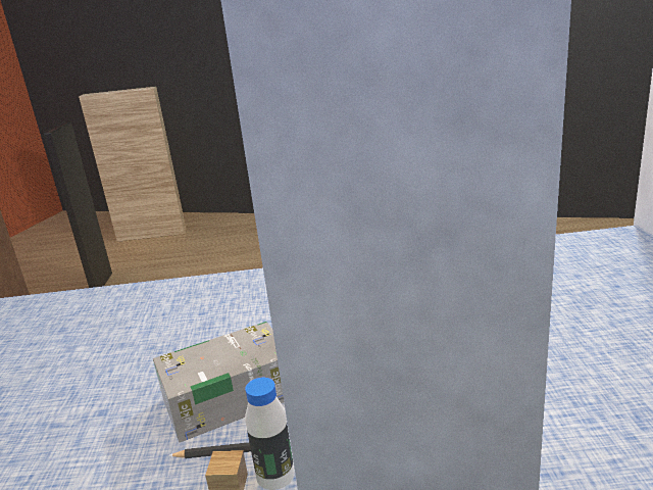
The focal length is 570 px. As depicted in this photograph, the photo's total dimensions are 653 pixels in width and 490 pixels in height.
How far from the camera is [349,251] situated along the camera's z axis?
388mm

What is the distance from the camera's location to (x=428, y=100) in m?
0.333

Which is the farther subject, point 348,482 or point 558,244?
point 558,244

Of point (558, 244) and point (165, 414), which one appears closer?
point (165, 414)

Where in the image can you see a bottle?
[268, 435]

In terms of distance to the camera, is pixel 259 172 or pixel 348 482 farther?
pixel 348 482

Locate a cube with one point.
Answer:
(227, 471)

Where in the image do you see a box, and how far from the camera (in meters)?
[215,379], 0.685 meters

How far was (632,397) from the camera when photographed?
26.82 inches

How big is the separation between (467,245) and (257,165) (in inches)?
5.79

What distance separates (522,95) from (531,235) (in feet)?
0.279

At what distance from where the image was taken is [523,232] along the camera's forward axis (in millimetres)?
350

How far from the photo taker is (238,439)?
2.235ft

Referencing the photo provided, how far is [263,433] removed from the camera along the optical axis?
57.5 cm

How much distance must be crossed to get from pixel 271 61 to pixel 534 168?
170 mm

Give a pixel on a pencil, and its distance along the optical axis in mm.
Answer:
[208, 450], 655 mm

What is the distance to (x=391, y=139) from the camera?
34.8 cm

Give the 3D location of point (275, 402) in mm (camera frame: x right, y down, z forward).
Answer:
(-51, 161, 580)

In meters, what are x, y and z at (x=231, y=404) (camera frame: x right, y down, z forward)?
(-0.117, 0.196, 0.700)

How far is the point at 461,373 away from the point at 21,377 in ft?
2.353

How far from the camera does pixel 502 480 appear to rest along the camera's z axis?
43.2cm
